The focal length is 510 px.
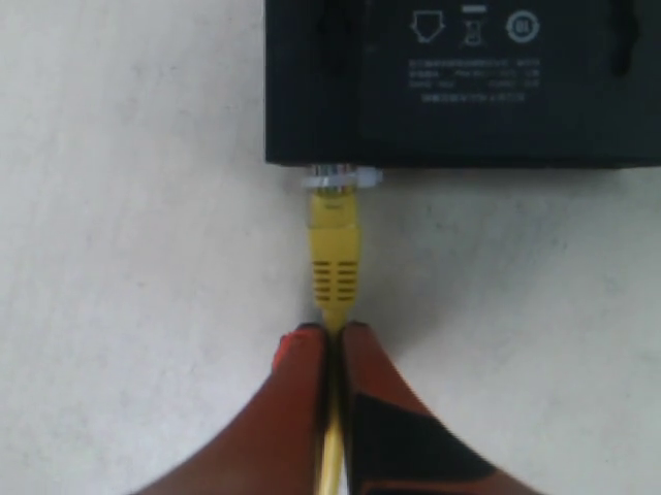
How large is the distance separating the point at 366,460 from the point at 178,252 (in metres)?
0.08

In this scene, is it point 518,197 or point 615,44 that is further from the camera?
point 518,197

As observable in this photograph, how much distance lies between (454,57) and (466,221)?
0.138 feet

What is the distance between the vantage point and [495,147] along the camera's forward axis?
0.318ft

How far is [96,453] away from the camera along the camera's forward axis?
13.3cm

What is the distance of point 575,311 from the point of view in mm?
123

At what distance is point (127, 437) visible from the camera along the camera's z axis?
0.433 feet

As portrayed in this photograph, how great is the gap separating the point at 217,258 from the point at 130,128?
3.9 centimetres

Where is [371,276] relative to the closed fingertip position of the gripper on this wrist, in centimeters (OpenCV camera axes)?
(0.9, -1.9, 0.6)

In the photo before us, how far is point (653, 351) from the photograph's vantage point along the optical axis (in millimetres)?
122

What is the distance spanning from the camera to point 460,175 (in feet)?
0.40

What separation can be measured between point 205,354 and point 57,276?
43mm

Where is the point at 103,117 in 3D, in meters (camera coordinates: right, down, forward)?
(-0.056, -0.027, 0.128)

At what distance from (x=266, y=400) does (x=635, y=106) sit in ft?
0.28

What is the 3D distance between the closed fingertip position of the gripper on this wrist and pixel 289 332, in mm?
14

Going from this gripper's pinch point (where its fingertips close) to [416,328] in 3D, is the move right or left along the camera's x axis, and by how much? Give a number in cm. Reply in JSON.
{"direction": "right", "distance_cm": 2.0}

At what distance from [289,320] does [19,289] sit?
7.0 cm

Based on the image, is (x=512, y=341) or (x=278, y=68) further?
(x=512, y=341)

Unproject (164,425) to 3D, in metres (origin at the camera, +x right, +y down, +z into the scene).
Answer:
(-0.042, 0.051, 0.131)

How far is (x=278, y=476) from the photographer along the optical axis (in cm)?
6.2

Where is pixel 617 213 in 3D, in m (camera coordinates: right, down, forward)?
(0.068, -0.003, 0.121)

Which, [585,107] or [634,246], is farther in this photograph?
[634,246]

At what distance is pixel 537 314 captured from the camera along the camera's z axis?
123 millimetres

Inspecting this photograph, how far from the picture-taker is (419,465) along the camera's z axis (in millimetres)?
65

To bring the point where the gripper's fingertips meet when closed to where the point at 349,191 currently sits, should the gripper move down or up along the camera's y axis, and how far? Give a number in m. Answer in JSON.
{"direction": "up", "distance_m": 0.039}
